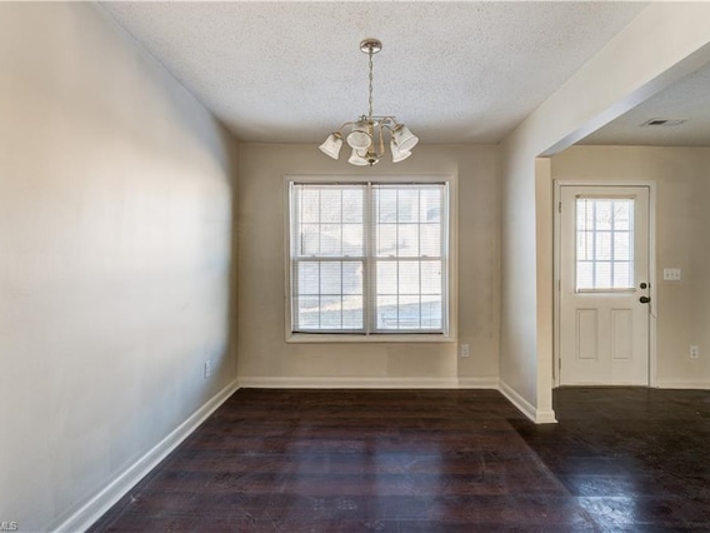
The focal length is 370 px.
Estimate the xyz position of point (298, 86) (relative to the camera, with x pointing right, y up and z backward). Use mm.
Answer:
(-394, 1251, -2612)

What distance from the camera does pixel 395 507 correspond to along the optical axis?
1934 millimetres

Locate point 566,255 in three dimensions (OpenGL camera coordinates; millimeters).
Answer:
(2188, 108, -3793)

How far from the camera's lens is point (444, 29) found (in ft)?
6.40

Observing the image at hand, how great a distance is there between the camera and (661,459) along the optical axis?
92.9 inches

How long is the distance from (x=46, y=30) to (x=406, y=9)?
1.56 metres

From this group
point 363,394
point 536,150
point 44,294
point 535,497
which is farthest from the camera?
point 363,394

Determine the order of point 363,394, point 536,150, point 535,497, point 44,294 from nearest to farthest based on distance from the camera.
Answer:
1. point 44,294
2. point 535,497
3. point 536,150
4. point 363,394

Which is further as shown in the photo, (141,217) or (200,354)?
(200,354)

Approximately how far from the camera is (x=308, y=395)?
11.9 ft

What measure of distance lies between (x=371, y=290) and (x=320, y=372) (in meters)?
1.00

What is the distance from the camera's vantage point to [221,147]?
342cm

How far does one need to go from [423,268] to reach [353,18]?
8.28 ft

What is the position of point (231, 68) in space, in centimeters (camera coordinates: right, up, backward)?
(-78, 126, -239)

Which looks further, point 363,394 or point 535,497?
point 363,394

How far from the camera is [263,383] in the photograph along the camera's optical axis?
3887 millimetres

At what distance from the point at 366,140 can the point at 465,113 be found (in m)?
1.44

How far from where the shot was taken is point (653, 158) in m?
3.77

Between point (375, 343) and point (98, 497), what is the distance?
2522 millimetres

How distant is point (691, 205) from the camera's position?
12.3ft

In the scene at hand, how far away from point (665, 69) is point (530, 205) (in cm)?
151

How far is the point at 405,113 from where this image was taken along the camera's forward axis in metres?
3.06

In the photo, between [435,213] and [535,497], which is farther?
[435,213]
